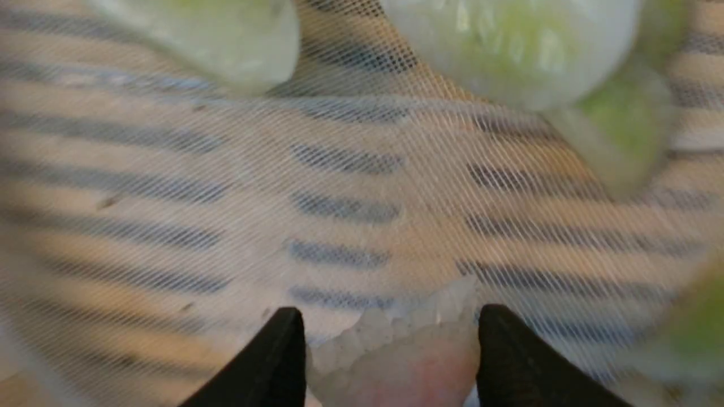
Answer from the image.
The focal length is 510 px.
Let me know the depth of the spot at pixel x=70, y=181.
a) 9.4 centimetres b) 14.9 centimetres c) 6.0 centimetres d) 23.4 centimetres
b) 14.9 centimetres

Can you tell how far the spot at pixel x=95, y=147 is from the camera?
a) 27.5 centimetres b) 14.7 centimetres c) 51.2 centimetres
b) 14.7 centimetres

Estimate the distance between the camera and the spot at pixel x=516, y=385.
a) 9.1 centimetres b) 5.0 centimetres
a) 9.1 centimetres

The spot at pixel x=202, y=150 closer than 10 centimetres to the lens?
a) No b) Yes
a) No

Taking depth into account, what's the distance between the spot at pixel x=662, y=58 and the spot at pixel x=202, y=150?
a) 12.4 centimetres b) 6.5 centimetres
a) 12.4 centimetres

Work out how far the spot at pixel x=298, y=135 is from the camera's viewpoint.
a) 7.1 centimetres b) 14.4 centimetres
b) 14.4 centimetres

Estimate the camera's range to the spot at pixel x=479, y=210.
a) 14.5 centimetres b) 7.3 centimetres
a) 14.5 centimetres

